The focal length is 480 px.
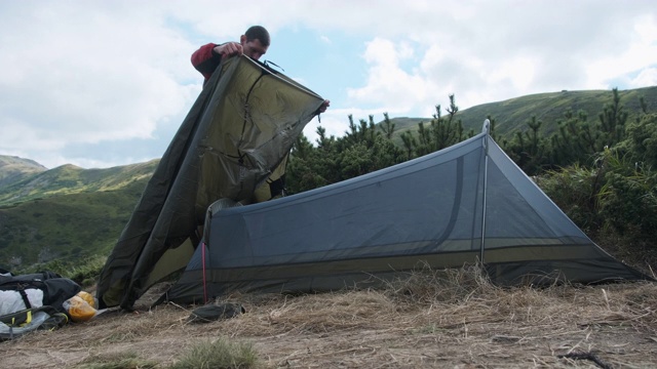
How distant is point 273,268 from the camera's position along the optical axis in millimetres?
5586

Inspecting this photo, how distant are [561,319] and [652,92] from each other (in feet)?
255

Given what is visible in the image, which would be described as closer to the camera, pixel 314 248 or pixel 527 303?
pixel 527 303

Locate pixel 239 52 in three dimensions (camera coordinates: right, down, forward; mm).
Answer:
(-1114, -1655, 6023)

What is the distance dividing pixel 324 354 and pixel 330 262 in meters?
2.26

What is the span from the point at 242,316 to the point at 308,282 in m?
0.96

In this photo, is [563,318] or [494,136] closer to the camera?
[563,318]

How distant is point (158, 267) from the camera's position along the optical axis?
20.6ft

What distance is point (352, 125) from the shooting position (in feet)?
41.6

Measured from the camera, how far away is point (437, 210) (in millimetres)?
5129

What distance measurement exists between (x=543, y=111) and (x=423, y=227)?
272ft

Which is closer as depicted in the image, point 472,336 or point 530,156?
point 472,336

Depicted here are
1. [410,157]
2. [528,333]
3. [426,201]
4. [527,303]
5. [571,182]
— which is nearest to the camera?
[528,333]

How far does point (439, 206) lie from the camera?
5.14m

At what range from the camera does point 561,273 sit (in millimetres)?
4602

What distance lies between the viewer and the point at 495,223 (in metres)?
4.92

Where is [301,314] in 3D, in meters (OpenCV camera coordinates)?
(-0.24, 1.15, 4.25)

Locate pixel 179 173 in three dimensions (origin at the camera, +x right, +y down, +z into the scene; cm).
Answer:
(-186, -13, 598)

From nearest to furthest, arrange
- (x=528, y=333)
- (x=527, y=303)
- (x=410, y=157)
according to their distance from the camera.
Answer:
(x=528, y=333) → (x=527, y=303) → (x=410, y=157)

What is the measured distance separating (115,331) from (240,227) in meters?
1.80

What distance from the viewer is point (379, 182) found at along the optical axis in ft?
17.7

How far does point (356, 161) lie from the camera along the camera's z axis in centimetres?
938

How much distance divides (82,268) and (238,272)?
1018 cm
